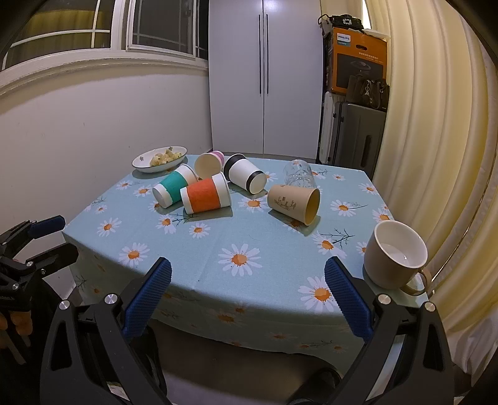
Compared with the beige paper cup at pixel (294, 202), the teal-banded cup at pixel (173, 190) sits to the left in the photo.
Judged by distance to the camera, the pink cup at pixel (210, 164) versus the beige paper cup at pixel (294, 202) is farther.
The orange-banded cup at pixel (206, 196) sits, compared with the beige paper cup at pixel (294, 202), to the left in the photo.
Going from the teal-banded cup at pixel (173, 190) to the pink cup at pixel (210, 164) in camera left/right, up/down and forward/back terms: 6 centimetres right, 8 centimetres up and 10 centimetres forward.
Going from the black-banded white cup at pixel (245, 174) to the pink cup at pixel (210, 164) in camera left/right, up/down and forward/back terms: 9 centimetres left, 4 centimetres up and 6 centimetres forward.
